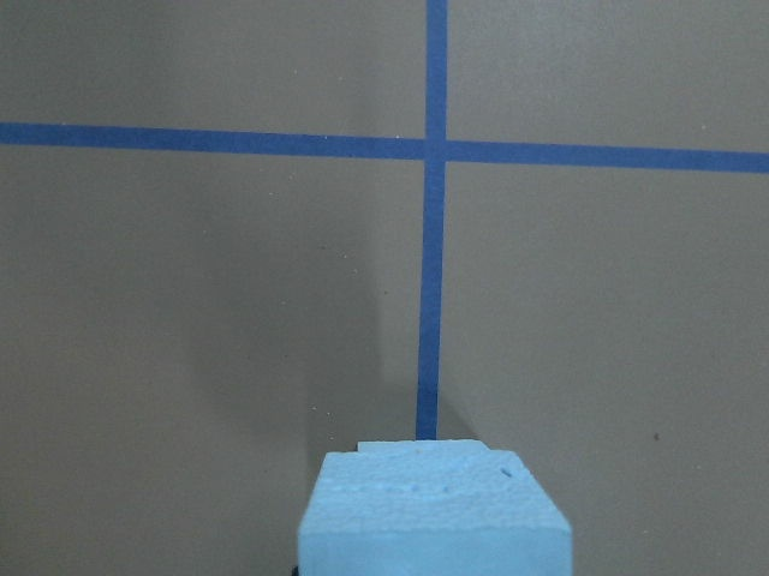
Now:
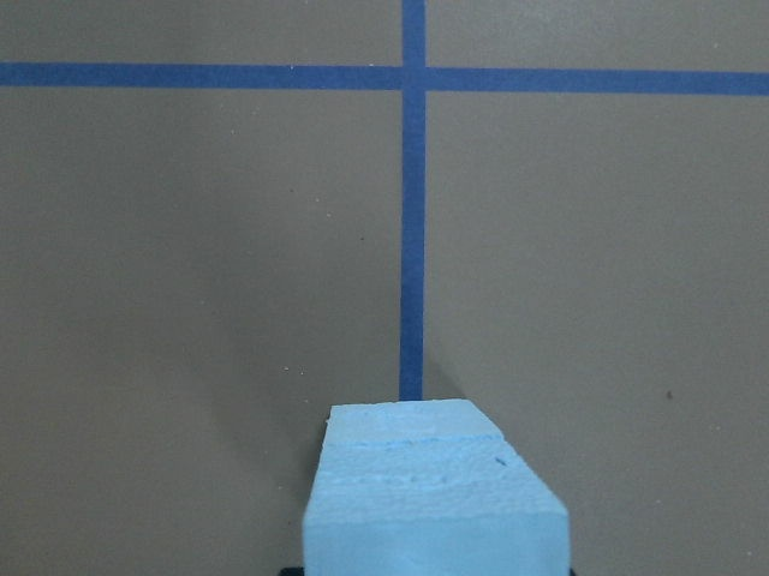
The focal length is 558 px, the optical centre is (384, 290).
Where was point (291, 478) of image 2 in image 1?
hidden
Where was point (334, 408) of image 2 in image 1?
[357, 444]
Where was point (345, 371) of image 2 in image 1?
[367, 411]
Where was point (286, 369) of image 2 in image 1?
[314, 408]
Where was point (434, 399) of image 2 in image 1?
[448, 438]
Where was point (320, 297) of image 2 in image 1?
[346, 344]
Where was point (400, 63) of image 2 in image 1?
[423, 135]
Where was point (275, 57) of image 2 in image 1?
[311, 127]
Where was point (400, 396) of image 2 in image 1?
[417, 435]
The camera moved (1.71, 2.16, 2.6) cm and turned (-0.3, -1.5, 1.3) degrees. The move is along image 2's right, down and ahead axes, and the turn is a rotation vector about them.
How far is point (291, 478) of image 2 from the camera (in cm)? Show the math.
Match in image 1: hidden, so can't triangulate
Estimated depth ≈ 24.1 cm
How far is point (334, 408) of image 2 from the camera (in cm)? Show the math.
Match in image 1: (357, 444)
Lens distortion: small
With the camera's turn undone = (357, 444) rotated by (0.3, 1.5, -1.3) degrees = (375, 441)
Parallax in x = 375 − 334 = 41 px
Pixels from centre = 375 − 384 = -9 px
Depth = (focal length × move right − pixels from centre × move ahead) / parallax = (558 × 1.71 − (-9) × 2.6) / 41 = (954.18 − (-23.4)) / 41 = 977.58 / 41 = 23.8 cm
